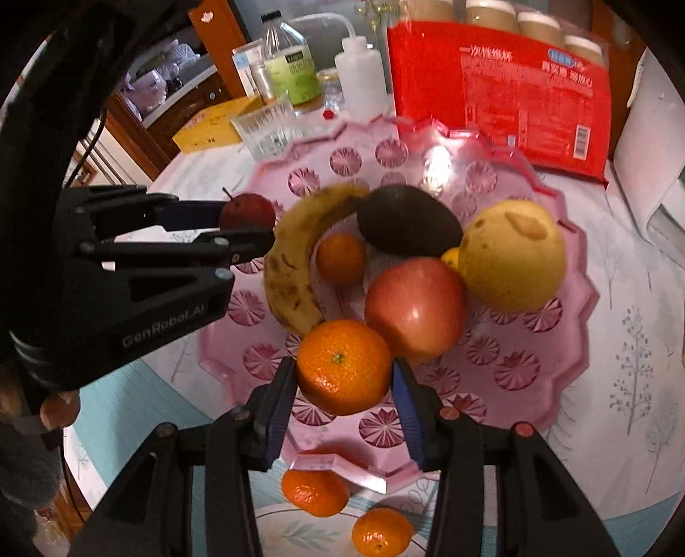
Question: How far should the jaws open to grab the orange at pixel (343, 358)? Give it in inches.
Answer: Around 1.6 inches, I'd say.

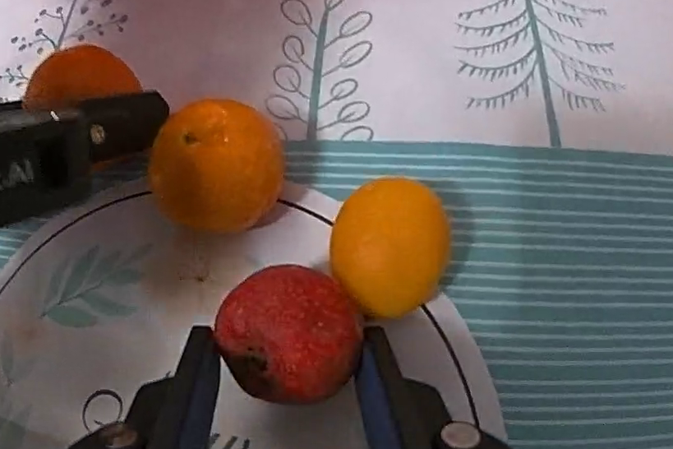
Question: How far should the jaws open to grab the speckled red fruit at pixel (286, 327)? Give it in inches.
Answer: Around 1.3 inches, I'd say.

